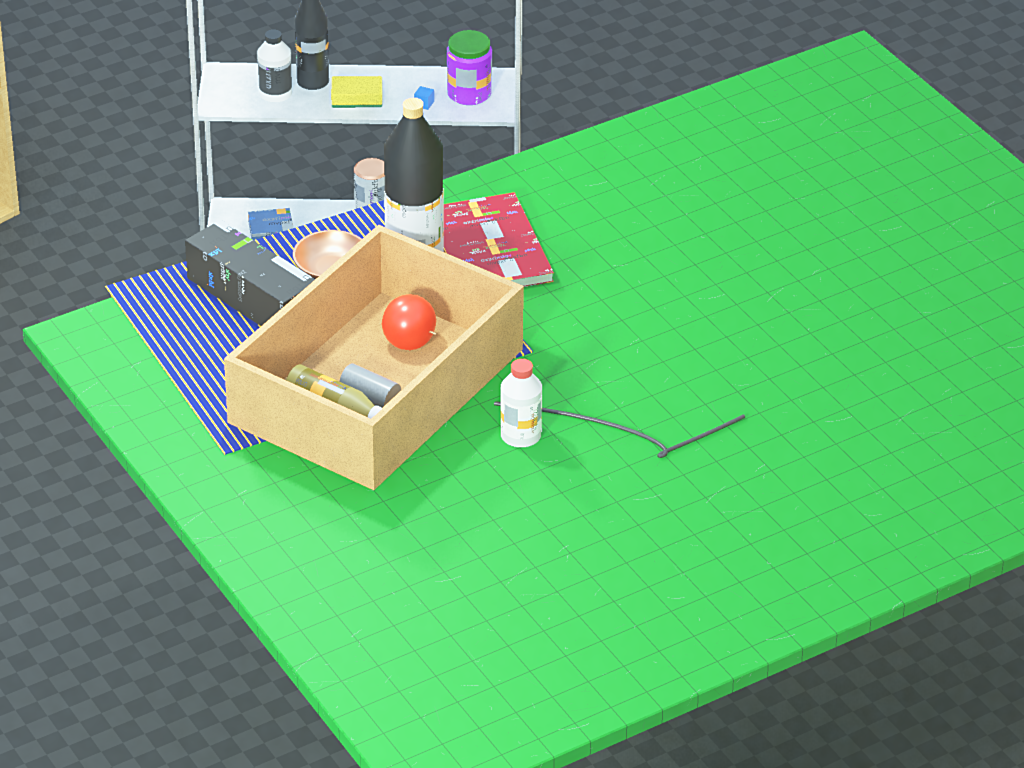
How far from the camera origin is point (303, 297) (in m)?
5.209

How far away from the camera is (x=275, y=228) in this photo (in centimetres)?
673.3

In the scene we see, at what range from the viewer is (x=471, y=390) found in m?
5.215

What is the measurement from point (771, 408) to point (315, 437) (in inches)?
26.50

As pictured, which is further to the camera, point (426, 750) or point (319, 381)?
point (319, 381)

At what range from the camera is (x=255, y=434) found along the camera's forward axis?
5.155m

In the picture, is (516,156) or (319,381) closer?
(319,381)

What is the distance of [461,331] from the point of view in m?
5.337

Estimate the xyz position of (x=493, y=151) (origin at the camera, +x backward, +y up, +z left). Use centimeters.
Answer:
(-698.4, 45.4, 3.6)

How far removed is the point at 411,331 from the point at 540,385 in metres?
0.248

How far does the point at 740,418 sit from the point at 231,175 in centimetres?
198.7

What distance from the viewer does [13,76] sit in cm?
716.4

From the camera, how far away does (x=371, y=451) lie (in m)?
5.023

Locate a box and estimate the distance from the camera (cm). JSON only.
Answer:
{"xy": [242, 272], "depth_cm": 532.5}

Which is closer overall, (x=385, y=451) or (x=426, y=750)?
(x=426, y=750)

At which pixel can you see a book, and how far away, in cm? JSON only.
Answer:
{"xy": [495, 238], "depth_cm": 548.7}

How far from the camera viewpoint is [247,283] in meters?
5.315

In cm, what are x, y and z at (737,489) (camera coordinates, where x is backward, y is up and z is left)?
(-508.0, -15.0, -32.0)

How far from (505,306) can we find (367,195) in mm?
1558
